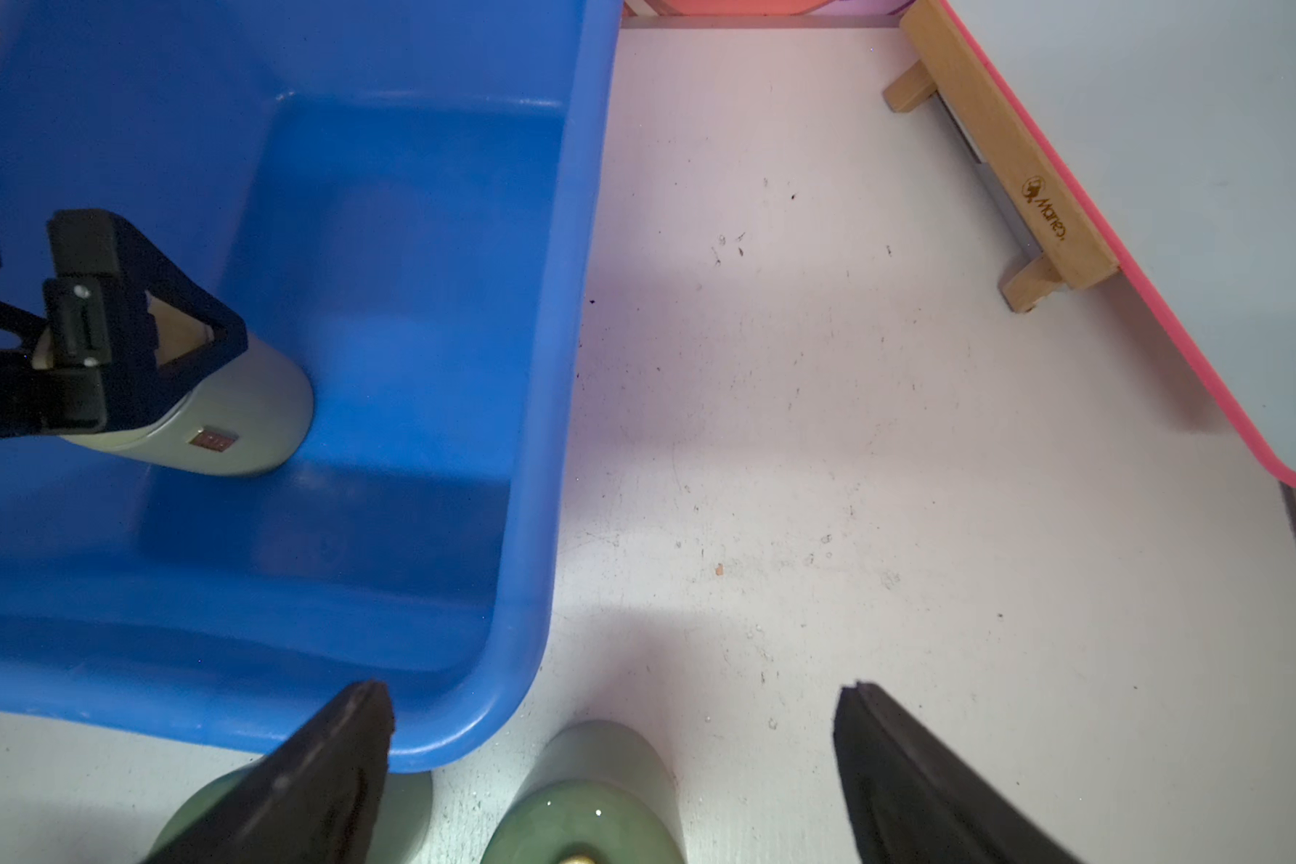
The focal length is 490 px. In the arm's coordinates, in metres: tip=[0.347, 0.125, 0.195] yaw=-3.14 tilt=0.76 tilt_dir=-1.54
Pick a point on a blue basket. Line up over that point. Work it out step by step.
Blue basket: at (352, 158)
Where the gripper would land: (635, 637)
Offset right in the picture ≈ -0.209 m
Offset up in the picture ≈ 0.305 m
Picture right, in the arm's axes = (cos(yaw), sin(yaw)) = (cos(-3.14), sin(-3.14)) = (-1.000, -0.002)
Picture up, in the arm's axes = (-sin(yaw), cos(yaw)) = (0.002, -1.000)
Move = offset right × picture right + offset up × picture up = -0.209 × (-1.000, -0.002) + 0.305 × (0.002, -1.000) = (0.210, -0.305) m
New position = tip + move = (0.347, 0.125) + (0.210, -0.305) = (0.557, -0.180) m
Distance to move = √(0.210² + (-0.305)²) = 0.370 m
Lined up to begin with (within 0.02 m)? 0.370 ≥ 0.02, so no
